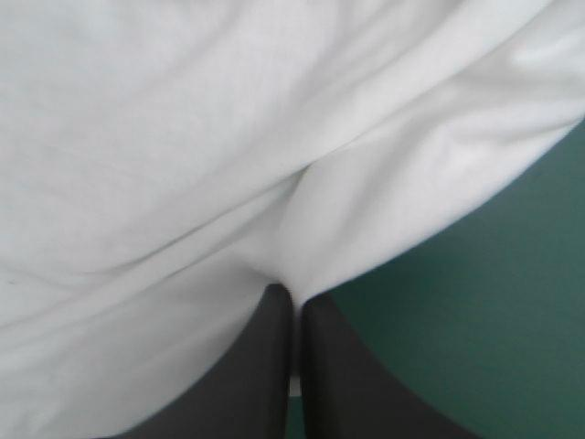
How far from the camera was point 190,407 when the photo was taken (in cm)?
6.6

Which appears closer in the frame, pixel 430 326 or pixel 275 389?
pixel 275 389

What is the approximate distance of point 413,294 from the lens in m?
0.174

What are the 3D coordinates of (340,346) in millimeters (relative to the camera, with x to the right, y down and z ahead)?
(9, 28, 87)

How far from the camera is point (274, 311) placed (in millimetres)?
100

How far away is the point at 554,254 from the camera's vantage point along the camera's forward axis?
16.4 centimetres

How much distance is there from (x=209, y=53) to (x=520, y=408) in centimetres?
17.1

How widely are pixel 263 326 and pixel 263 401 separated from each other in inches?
1.00

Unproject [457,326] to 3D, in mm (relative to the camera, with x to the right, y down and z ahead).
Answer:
(63, 49, 173)

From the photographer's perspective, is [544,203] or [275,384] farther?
[544,203]

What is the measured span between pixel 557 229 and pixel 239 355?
13.2 cm

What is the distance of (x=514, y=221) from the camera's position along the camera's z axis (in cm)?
16.1

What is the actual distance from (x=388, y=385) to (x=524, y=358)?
0.403ft

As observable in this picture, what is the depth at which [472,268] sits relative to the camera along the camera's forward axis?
16.7 centimetres

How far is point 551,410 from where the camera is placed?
0.558 ft

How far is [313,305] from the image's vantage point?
104 millimetres

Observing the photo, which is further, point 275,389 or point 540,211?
point 540,211

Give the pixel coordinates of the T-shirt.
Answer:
[228, 155]
